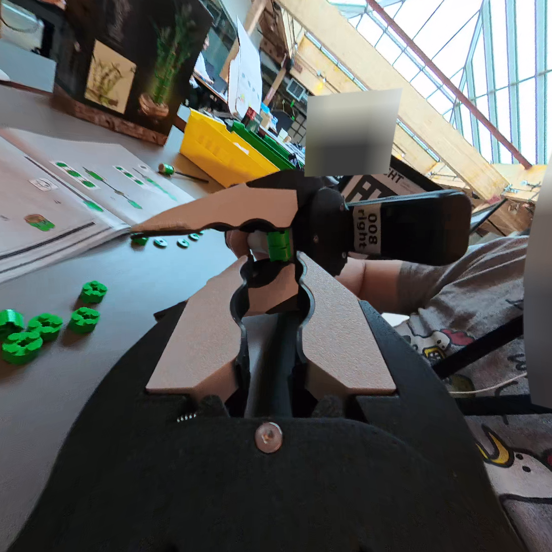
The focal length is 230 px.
Input: Tell me how far into the scene the surface at [59, 143] sits, measured from the camera. Give it in cm. Round it.
Output: 31
Input: Tell me how far into the scene the surface at [291, 389] sits, measured from the camera. Give it in cm. Round it.
Output: 22
Input: Tell me how far into the scene the surface at [487, 24] sits, measured from the camera. Give it in cm. Round it.
Output: 474
Input: Tell me how far into the scene the surface at [543, 509] sits, measured from the camera. Give it in cm. Round it.
Output: 16
Input: Tell me how far into the scene the surface at [22, 172] sits, measured from the camera. Give it in cm. Round it.
Output: 22
